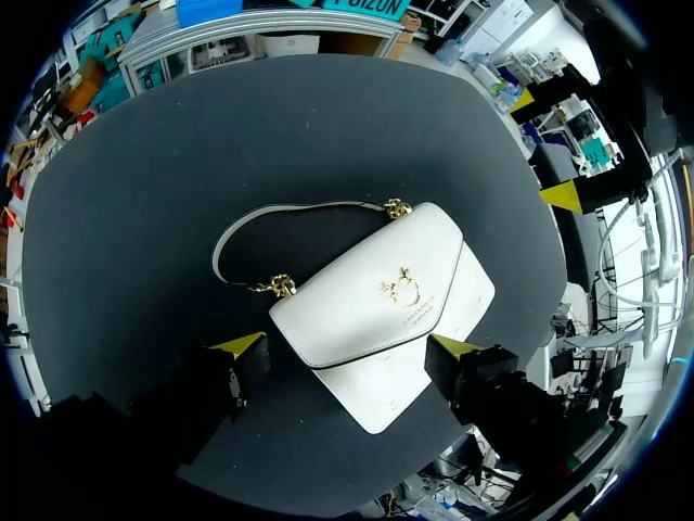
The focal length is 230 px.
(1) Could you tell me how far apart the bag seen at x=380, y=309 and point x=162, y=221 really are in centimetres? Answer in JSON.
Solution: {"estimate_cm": 23.3}
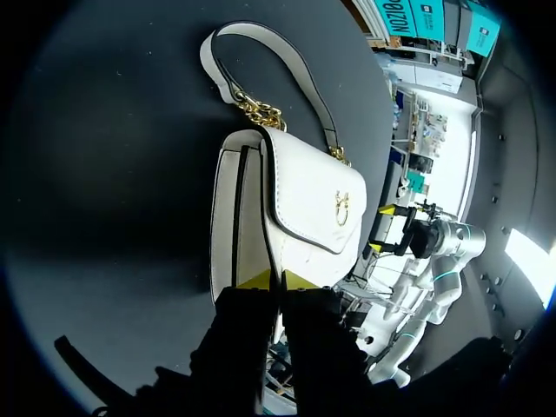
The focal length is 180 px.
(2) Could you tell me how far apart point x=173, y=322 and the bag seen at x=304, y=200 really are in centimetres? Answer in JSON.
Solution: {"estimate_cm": 15.5}
